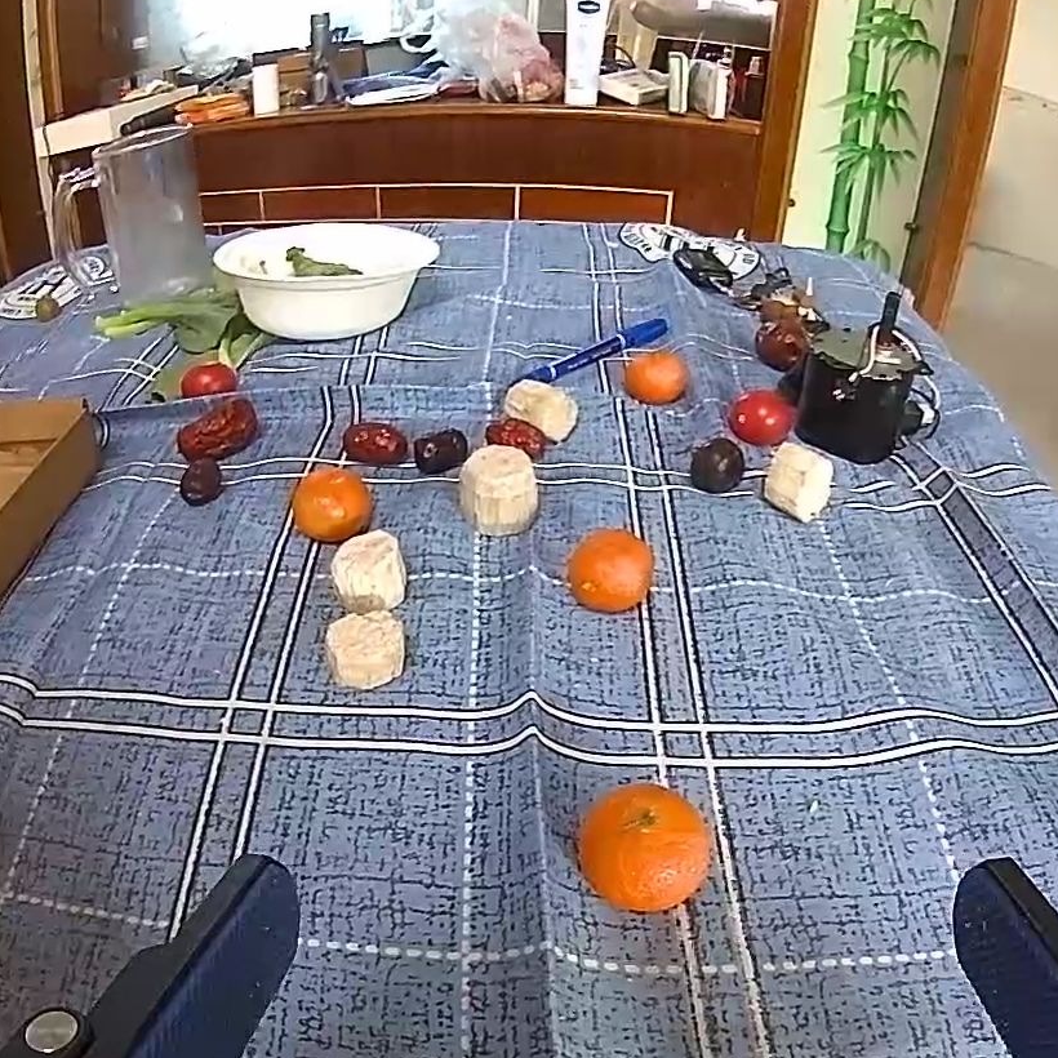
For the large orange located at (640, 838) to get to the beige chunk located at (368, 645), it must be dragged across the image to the left.
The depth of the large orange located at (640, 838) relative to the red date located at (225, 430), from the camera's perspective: closer.
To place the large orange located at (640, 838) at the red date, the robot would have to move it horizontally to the left in the image.
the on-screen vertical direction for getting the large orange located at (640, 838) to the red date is up
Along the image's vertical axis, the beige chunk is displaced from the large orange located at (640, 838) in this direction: up.
